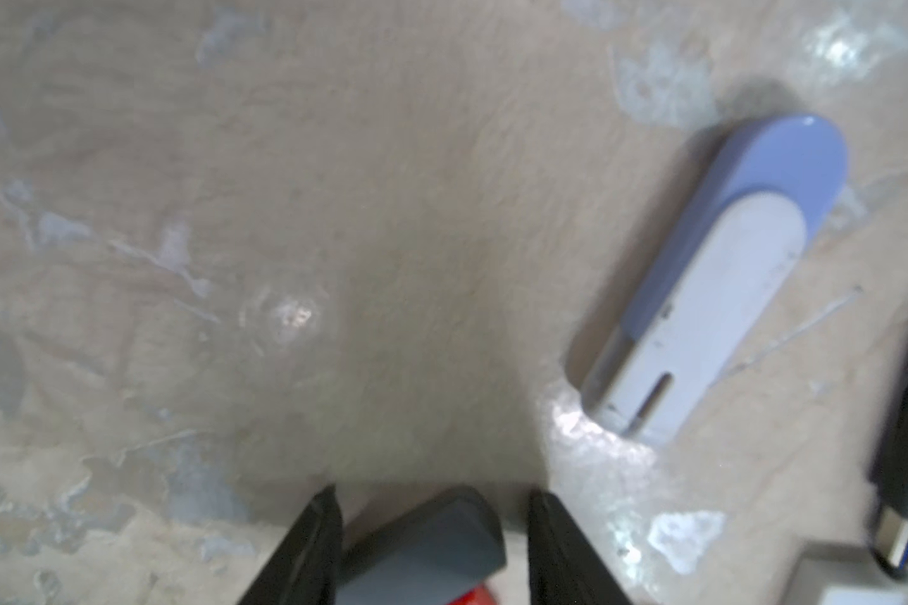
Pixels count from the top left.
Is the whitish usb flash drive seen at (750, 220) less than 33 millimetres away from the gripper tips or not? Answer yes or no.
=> no
